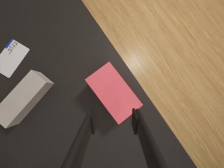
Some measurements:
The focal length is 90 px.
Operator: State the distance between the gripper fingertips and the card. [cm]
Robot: 30.5 centimeters
